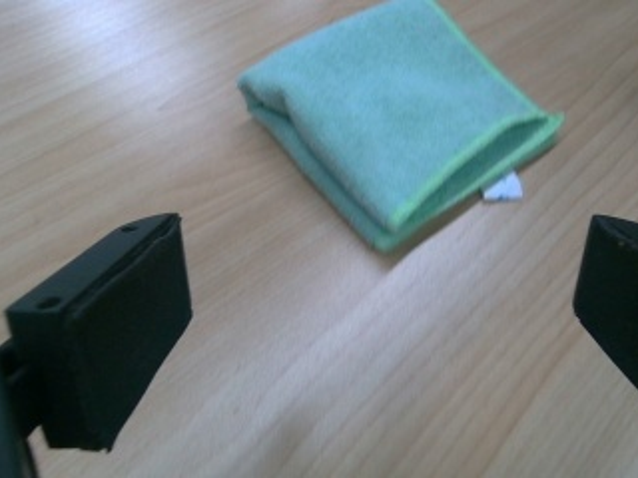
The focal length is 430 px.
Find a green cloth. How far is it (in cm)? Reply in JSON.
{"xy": [397, 116], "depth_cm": 20.5}
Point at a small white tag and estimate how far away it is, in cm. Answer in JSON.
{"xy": [505, 192], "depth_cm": 21.3}
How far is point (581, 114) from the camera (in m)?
0.25
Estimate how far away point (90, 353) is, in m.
0.06
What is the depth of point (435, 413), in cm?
16.2
